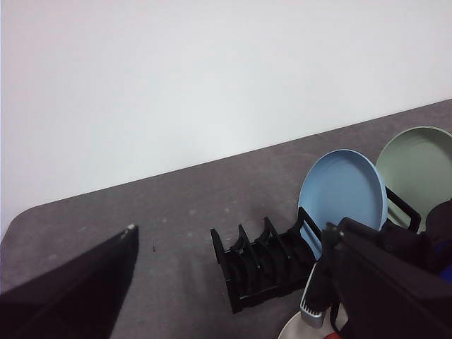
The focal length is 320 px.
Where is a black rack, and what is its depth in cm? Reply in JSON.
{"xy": [265, 268], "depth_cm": 54.9}
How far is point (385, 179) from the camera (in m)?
0.638
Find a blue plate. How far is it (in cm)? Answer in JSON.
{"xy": [342, 186], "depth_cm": 56.6}
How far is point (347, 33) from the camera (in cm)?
83.0
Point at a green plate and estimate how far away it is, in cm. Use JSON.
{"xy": [414, 162], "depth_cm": 59.4}
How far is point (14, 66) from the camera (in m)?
0.693
